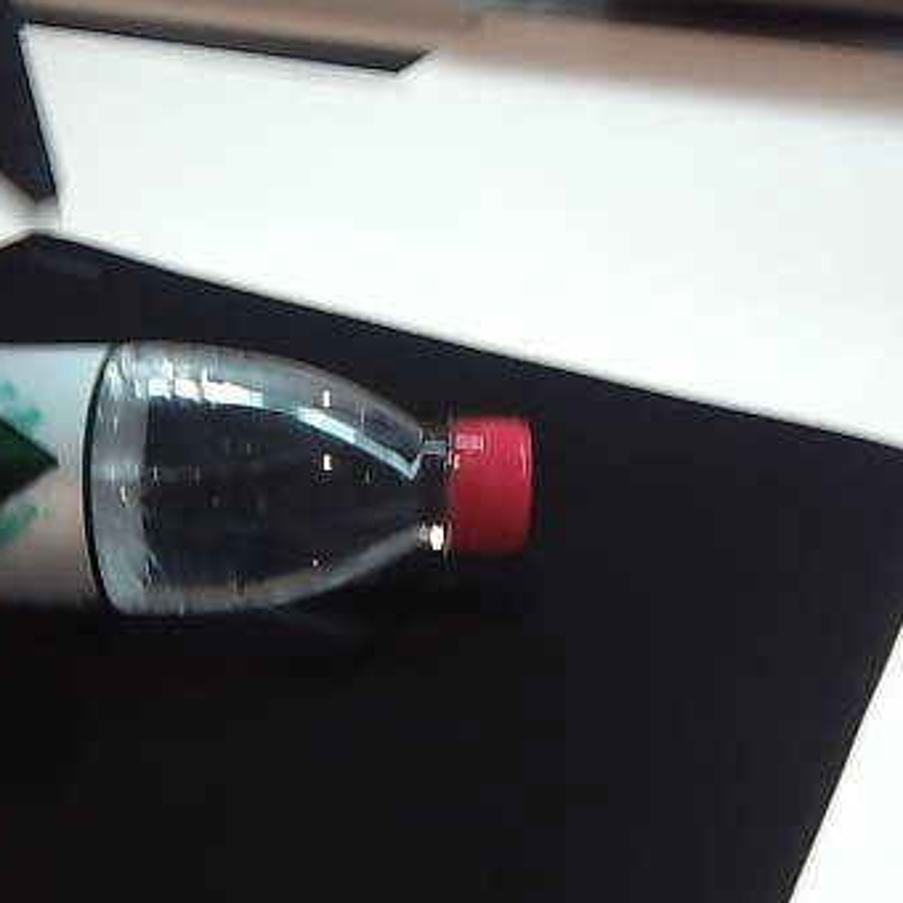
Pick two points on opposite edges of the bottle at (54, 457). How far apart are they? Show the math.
True span ≈ 6.0 cm
Edges: (53, 603), (55, 346)
Span in the image = √((55 - 53)² + (603 - 346)²) = 257 px
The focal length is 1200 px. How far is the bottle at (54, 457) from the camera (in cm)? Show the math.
Depth = focal length · true span / span in the image = 1200 · 6.0 / 257 = 28.0 cm
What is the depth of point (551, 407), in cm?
37.7
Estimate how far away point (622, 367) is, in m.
0.397
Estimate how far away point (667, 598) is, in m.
0.302
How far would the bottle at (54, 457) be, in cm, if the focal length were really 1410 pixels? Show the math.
Depth = focal length · true span / span in the image = 1410 · 6.0 / 257 = 32.9 cm
